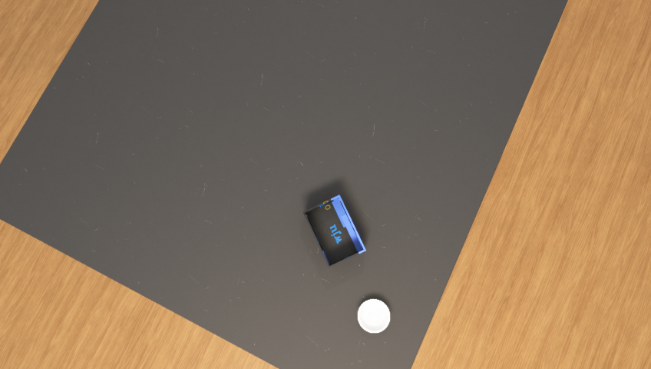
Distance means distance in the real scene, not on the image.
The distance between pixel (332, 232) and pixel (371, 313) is 15cm.
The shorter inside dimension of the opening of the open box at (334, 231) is 6cm.
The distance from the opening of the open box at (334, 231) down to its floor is 3cm.
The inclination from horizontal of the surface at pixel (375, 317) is 0 degrees.
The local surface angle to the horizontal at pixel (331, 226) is 0 degrees.
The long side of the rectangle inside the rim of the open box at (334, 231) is 10cm.
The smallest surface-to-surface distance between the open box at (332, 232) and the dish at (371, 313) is 8cm.
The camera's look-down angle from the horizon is 81 degrees.
